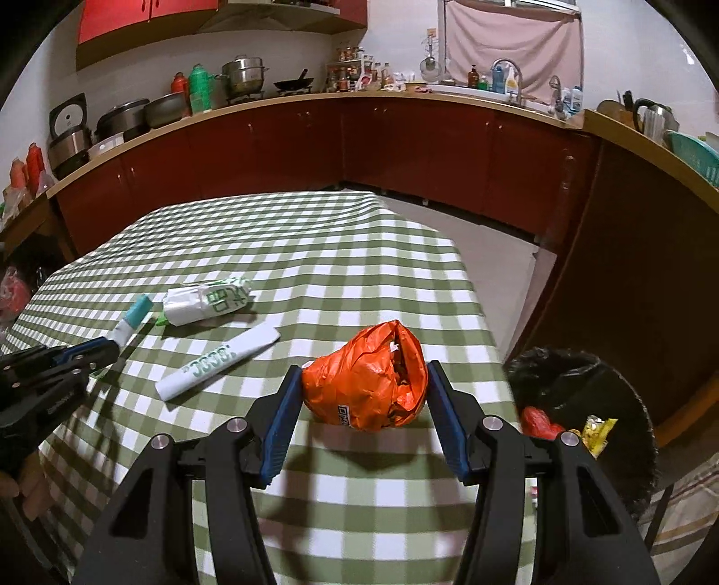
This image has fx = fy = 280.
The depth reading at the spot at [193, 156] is 984 mm.
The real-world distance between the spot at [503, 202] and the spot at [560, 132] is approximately 563 mm.
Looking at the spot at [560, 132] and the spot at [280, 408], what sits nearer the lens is the spot at [280, 408].
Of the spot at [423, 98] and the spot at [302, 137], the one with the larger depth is the spot at [302, 137].
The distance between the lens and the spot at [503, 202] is 1378 mm.
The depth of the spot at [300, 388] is 109 mm.
